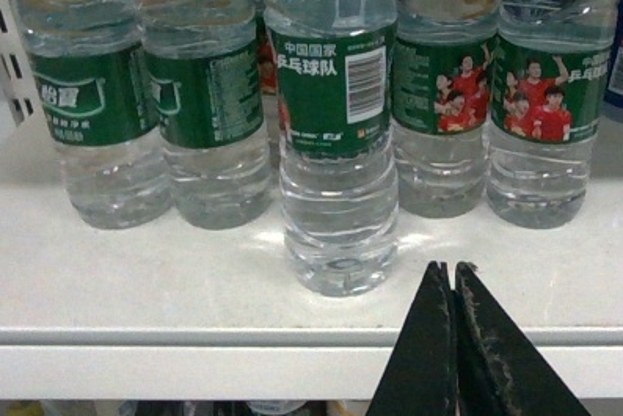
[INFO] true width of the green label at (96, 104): 2.2 inches
